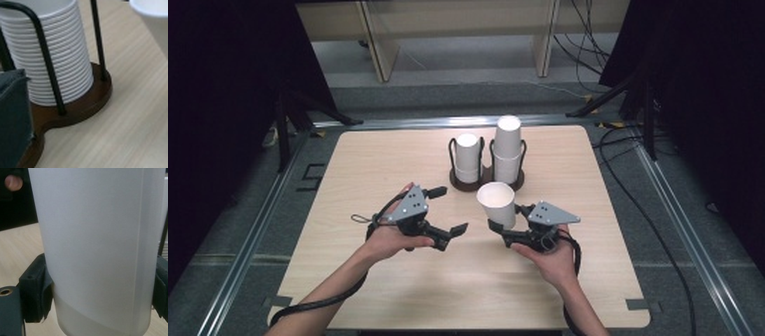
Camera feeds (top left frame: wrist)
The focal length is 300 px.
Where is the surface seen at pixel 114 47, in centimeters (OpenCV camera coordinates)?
(4.4, -5.2, 42.3)

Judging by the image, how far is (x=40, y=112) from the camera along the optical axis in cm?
32.2

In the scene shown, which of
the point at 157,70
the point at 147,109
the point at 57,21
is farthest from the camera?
the point at 157,70

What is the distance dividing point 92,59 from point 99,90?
89 millimetres

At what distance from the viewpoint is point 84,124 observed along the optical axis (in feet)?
1.020

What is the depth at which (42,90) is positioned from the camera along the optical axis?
0.314 meters

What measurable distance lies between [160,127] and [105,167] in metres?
0.065

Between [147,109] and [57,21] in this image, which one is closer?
[57,21]

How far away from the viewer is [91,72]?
0.339 metres

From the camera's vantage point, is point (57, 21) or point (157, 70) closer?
point (57, 21)

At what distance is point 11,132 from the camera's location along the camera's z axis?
0.275 ft

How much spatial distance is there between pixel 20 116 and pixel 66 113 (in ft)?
0.739

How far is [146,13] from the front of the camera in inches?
5.30

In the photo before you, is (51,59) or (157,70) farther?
(157,70)

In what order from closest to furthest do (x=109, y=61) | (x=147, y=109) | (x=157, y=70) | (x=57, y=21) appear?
(x=57, y=21)
(x=147, y=109)
(x=157, y=70)
(x=109, y=61)

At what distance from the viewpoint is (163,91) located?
12.84 inches

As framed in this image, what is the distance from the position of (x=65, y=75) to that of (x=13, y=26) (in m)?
0.066

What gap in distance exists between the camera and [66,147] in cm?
29.1

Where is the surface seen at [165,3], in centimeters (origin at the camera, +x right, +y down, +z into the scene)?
(4.8, -4.7, 16.8)

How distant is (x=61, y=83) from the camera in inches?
12.13

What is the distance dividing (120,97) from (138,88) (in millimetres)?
24

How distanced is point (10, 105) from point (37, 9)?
0.197m

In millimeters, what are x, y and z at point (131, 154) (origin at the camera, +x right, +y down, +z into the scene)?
(43, 63, 268)
